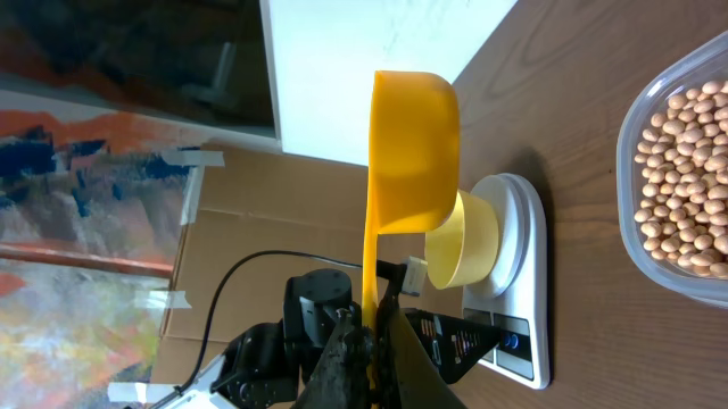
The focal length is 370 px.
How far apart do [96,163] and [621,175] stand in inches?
52.59

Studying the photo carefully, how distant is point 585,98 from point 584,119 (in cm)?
2.1

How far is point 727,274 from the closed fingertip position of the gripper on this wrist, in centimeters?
16.6

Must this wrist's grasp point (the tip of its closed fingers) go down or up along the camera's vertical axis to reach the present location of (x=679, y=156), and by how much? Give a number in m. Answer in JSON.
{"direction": "up", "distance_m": 0.058}

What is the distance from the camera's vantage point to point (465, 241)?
36.7 centimetres

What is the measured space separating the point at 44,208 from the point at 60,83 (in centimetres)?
39.7

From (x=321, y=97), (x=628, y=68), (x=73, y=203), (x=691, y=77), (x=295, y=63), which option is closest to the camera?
(x=691, y=77)

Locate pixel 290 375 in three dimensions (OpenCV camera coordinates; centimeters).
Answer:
(-7.1, 17.6, 37.3)

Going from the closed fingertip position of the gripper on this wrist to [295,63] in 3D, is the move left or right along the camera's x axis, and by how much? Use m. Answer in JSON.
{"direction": "left", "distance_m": 0.131}

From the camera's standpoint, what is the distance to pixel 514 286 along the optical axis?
1.224ft

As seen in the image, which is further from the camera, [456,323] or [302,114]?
[302,114]

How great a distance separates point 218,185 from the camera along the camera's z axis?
1.168 m

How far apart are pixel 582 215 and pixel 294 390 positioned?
0.324m

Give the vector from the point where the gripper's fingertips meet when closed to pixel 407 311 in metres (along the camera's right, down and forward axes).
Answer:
(0.055, 0.092, 0.331)

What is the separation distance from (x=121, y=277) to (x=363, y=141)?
0.817 m

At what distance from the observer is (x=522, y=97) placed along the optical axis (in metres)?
0.457

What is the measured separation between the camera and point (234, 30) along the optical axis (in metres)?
1.250

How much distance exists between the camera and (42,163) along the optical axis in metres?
1.103

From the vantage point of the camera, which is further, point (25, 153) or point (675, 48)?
point (25, 153)

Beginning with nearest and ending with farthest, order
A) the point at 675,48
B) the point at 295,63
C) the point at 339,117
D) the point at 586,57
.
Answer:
the point at 675,48 < the point at 586,57 < the point at 295,63 < the point at 339,117

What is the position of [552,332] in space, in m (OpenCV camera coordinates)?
(0.179, 0.121, 0.342)

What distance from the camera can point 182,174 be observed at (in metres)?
1.158

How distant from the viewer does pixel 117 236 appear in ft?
3.603

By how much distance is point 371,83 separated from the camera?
2.504 ft

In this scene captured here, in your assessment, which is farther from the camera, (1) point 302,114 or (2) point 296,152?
(2) point 296,152

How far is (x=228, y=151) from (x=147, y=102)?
302 mm

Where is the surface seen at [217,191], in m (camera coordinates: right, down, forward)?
(-0.451, -0.035, 1.164)
